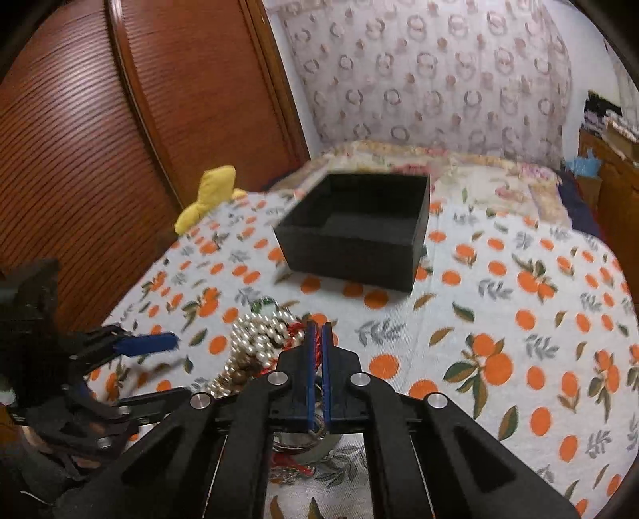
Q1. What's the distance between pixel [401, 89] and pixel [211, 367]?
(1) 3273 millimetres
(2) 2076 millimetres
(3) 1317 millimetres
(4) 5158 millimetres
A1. 2

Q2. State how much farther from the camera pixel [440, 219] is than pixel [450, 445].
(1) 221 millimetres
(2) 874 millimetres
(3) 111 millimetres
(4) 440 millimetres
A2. 1

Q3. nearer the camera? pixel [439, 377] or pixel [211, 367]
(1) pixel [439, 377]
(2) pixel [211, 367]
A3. 1

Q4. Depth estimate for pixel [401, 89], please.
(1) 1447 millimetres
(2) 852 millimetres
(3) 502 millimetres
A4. 1

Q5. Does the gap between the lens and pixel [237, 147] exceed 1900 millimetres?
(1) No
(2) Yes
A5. 1

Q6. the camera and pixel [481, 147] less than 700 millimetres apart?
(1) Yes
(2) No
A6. 2

